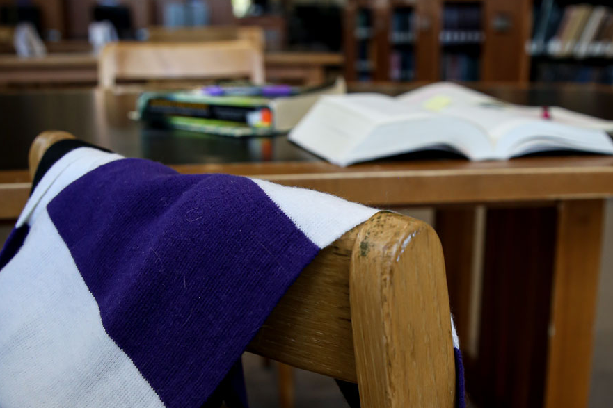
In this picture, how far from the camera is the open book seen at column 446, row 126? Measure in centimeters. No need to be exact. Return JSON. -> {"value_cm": 103}
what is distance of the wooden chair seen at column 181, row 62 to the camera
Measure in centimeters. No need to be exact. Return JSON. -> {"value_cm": 237}
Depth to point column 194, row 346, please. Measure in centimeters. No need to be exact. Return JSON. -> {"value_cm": 55}
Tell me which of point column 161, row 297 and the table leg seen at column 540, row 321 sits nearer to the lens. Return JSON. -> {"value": "point column 161, row 297"}
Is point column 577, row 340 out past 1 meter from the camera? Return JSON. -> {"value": true}
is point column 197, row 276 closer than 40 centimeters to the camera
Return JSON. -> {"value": false}
